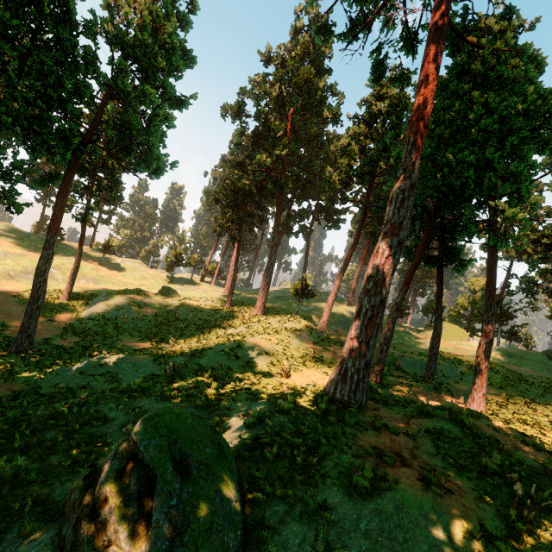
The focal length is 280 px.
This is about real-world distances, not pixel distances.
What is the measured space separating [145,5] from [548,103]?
24372mm

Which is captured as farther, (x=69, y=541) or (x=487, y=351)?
(x=487, y=351)

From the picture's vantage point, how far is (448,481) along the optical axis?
6777mm

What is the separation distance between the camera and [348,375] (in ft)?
34.1

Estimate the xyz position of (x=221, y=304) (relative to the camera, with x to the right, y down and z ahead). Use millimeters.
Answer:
(-7280, 3726, 36688)

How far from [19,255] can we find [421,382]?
157ft

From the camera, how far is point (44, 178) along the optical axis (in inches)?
763

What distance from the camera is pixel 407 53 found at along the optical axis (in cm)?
1938

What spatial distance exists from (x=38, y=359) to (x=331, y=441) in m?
17.9

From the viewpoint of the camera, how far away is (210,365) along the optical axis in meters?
15.3

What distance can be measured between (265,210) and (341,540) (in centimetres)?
3614

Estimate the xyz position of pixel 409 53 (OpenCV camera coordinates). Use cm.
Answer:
(941, -1568, 1948)

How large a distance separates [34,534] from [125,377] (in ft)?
32.1

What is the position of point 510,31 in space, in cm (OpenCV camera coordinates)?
(1293, -1350, 1524)

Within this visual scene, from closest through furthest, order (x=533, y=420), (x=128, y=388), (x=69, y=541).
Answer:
(x=69, y=541) < (x=128, y=388) < (x=533, y=420)

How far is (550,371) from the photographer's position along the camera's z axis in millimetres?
31703

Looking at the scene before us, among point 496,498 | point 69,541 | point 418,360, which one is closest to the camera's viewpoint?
point 69,541

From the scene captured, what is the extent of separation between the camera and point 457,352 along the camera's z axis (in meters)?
34.4

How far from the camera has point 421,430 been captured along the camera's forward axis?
9.30m

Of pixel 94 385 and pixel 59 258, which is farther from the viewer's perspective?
pixel 59 258

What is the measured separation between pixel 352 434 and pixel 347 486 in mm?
2408

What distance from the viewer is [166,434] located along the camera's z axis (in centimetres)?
577
